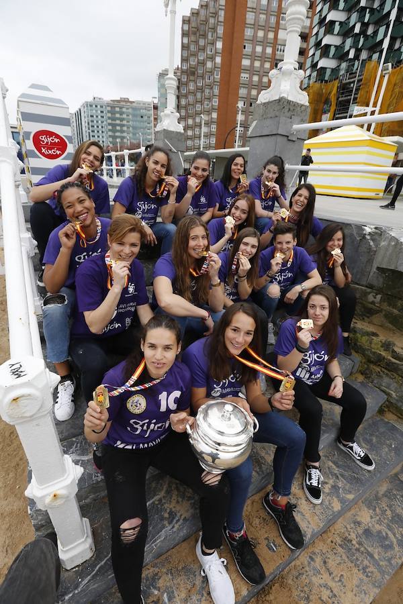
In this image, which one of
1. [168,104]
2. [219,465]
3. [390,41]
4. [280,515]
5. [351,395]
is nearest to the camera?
[219,465]

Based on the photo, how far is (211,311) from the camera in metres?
2.73

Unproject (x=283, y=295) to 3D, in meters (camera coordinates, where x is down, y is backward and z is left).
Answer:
(-0.07, -3.35, -0.96)

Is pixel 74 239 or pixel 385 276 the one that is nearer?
pixel 74 239

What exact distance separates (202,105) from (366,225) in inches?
2443

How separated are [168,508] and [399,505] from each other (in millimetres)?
2173

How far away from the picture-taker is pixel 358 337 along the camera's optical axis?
361 cm

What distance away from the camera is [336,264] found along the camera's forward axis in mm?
3268

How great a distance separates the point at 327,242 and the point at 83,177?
2.75m

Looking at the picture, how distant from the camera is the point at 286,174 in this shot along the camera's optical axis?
15.5 feet

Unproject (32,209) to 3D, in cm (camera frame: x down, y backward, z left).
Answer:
(-92, -283, 168)

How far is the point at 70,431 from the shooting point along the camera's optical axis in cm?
211

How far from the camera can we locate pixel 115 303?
2020 millimetres

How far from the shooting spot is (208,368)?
1999 millimetres

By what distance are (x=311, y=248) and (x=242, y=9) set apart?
45592mm

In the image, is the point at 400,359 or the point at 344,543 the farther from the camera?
the point at 400,359

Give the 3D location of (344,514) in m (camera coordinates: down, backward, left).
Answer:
(1.83, -2.45, -1.23)

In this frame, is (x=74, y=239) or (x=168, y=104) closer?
(x=74, y=239)

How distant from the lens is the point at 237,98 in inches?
1375

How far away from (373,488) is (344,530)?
0.52 m

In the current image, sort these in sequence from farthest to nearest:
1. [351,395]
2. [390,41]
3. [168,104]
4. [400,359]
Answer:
[390,41], [168,104], [400,359], [351,395]

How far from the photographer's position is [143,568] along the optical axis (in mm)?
1841

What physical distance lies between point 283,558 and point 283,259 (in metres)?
2.55
